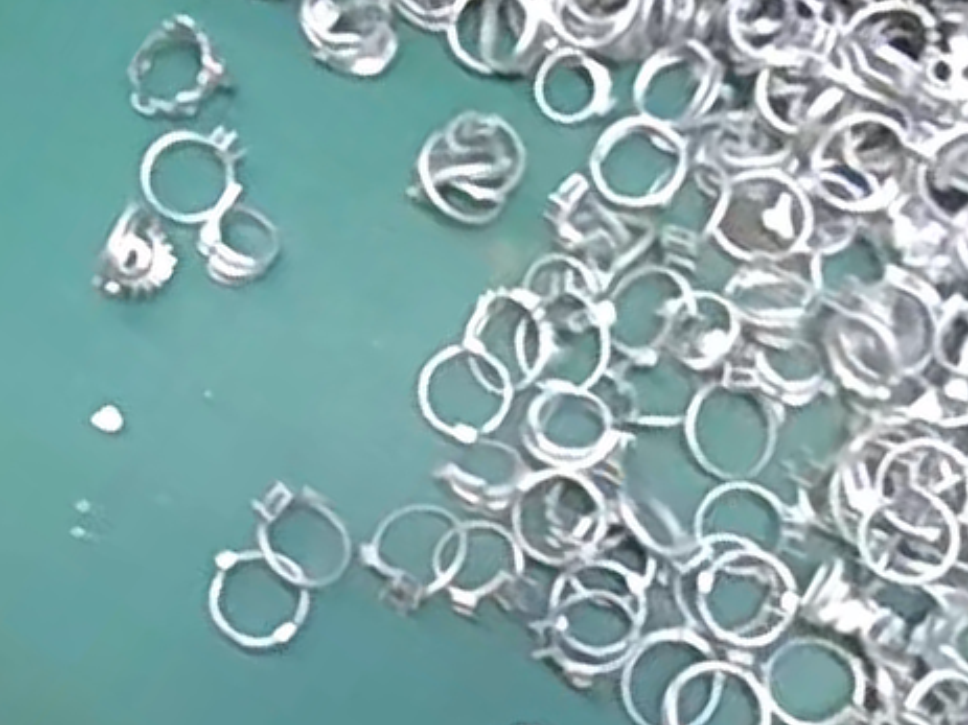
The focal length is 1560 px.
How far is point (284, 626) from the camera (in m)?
0.320
